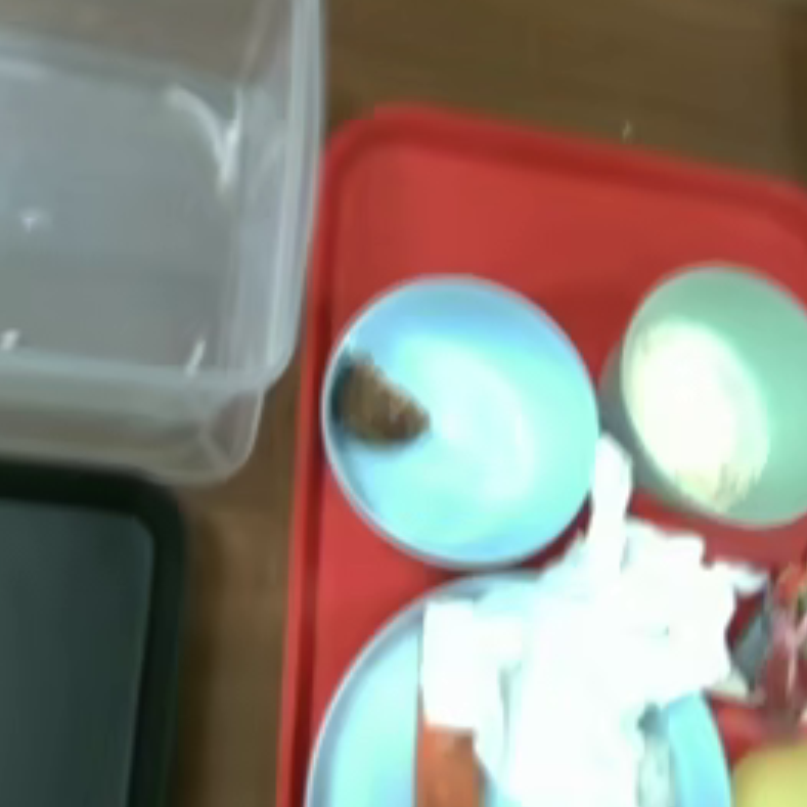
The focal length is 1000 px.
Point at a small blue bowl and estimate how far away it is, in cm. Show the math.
Position in the image: (467, 495)
Edge pixels: (323, 423), (596, 423)
Apparent size = 596 - 323 = 273 px
True size ≈ 11.6 cm
Distance = focal length × true size / apparent size = 1000 × 11.6 / 273 = 42.5 cm
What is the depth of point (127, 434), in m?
0.410
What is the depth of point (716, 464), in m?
0.474
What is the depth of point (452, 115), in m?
0.487
